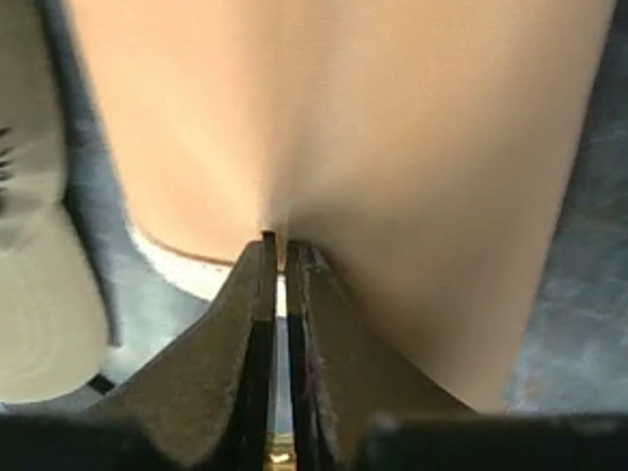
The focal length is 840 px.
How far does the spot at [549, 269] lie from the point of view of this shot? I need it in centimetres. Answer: I'd say 14.3 centimetres.
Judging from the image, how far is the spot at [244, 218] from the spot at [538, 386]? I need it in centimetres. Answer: It's about 7.1 centimetres.
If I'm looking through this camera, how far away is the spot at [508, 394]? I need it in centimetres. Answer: It's roughly 17.6 centimetres from the lens.
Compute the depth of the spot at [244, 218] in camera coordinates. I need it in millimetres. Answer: The spot at [244, 218] sits about 135 millimetres away.
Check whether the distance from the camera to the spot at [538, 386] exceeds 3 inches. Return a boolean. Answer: True
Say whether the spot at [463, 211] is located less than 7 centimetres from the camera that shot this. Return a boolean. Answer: False
